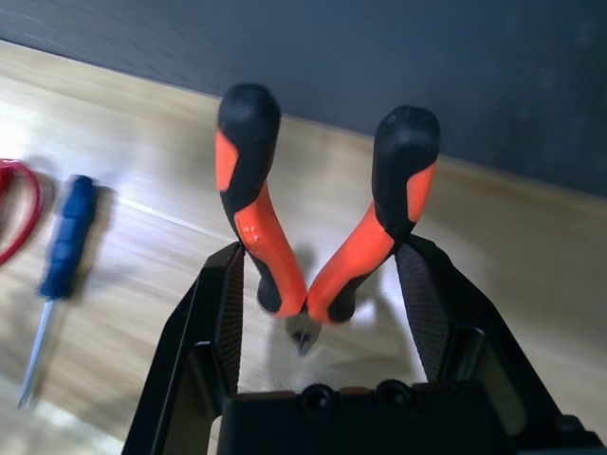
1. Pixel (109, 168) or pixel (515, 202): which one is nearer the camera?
pixel (515, 202)
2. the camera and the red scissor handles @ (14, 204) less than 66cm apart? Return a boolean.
true
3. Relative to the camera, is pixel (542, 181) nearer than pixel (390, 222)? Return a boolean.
false
